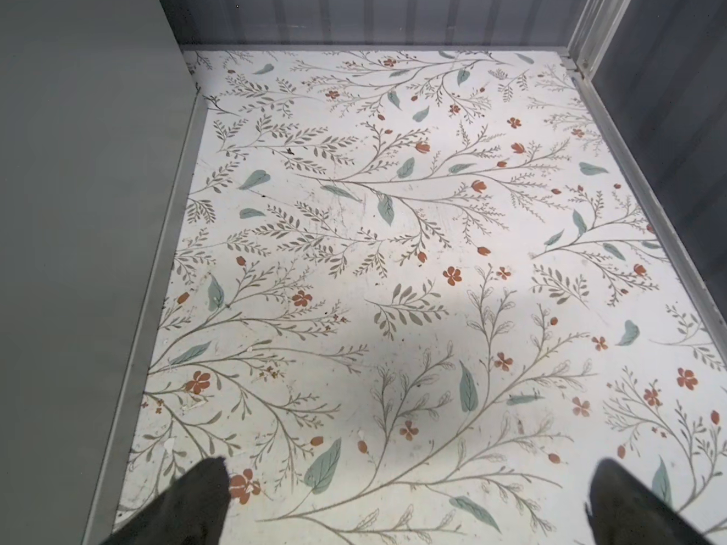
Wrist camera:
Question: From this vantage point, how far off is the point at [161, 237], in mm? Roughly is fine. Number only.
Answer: 324

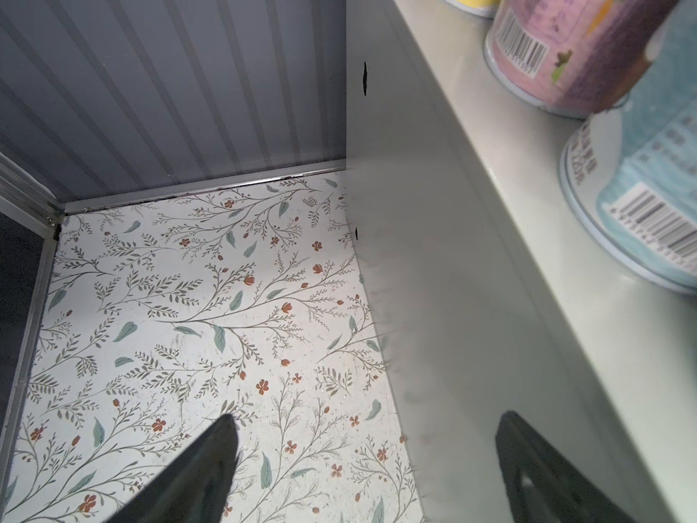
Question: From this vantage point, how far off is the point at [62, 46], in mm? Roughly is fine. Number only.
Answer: 371

